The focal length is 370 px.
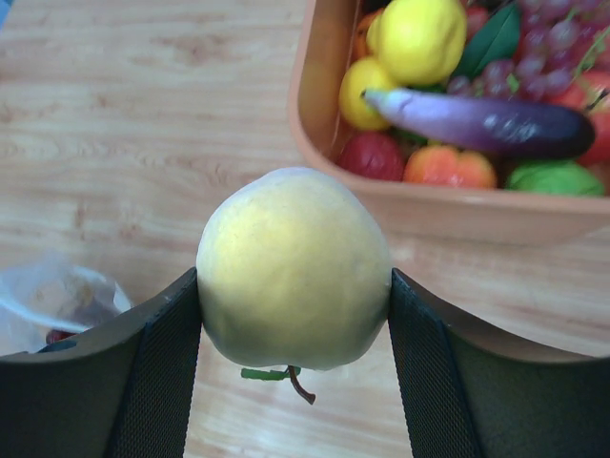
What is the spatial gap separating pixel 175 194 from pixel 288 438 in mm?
308

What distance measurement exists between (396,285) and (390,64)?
223 millimetres

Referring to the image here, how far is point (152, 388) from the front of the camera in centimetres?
8.9

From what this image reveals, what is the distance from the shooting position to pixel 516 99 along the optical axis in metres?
0.282

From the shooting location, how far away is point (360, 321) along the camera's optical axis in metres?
0.119

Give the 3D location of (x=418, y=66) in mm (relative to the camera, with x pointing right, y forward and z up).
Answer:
(90, 281, 123)

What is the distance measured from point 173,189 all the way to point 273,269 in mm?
394

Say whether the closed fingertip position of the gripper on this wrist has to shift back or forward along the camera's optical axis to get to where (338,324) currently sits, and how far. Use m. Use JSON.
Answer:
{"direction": "back", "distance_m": 0.033}

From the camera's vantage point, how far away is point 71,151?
0.533 metres

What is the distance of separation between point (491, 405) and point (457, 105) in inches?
10.10

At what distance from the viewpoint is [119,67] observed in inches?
22.02

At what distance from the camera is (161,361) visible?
0.095 meters

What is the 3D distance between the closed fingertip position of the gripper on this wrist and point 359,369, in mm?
246

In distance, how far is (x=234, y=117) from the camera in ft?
1.573

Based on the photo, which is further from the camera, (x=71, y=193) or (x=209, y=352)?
(x=71, y=193)

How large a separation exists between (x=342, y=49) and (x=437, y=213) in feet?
0.637

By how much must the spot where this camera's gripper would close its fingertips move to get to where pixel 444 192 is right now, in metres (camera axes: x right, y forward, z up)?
(0.086, 0.069, 0.041)

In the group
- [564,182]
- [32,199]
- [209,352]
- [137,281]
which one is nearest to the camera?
[564,182]

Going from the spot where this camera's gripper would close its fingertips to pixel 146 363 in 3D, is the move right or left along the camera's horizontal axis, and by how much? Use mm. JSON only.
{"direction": "left", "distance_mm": 35}

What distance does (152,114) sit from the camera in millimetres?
516

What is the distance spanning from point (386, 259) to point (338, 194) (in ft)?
0.092

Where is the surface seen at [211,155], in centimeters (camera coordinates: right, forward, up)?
(-11.5, 47.1, 9.2)

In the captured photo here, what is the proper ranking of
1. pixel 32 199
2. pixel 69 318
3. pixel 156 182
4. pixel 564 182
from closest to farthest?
pixel 69 318, pixel 564 182, pixel 156 182, pixel 32 199

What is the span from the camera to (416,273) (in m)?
0.370

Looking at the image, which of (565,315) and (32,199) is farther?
(32,199)

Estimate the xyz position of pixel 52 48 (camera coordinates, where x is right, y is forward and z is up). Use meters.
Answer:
(-0.416, 0.612, 0.301)
